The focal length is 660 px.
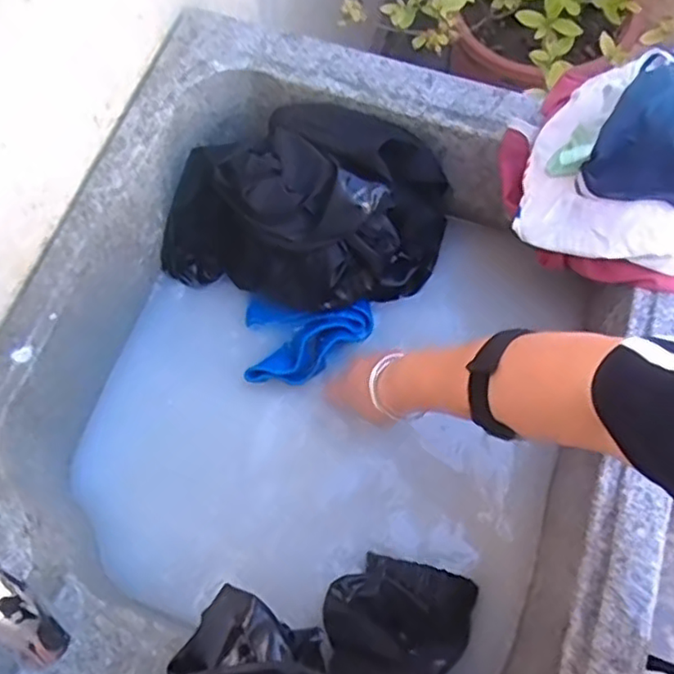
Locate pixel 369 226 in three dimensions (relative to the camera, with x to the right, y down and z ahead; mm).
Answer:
(32, -110, 654)

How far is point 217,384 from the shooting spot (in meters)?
0.703

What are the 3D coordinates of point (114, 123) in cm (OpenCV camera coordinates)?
(-20.9, -20.1, 61.9)

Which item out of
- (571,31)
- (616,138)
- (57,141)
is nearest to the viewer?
(616,138)

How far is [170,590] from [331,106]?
494 mm

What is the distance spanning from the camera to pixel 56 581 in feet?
1.790

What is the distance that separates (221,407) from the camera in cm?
69.5

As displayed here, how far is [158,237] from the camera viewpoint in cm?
69.5

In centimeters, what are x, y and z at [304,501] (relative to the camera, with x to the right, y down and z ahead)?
(-3.3, 16.9, 67.6)

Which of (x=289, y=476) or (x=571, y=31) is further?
(x=571, y=31)

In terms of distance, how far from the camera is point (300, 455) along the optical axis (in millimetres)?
686

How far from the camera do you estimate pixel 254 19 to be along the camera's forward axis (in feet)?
2.809

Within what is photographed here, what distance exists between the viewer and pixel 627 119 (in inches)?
19.03

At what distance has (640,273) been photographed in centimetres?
55.1

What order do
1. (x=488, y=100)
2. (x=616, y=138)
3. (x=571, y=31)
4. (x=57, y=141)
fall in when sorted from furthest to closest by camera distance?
(x=571, y=31)
(x=488, y=100)
(x=57, y=141)
(x=616, y=138)

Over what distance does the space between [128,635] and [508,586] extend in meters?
0.345

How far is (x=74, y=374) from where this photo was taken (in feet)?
2.025

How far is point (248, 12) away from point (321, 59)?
0.799 ft

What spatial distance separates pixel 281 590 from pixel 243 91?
0.507 metres

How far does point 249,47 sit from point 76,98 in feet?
0.597

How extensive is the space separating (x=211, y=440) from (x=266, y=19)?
0.572 m

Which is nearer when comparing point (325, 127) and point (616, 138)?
point (616, 138)
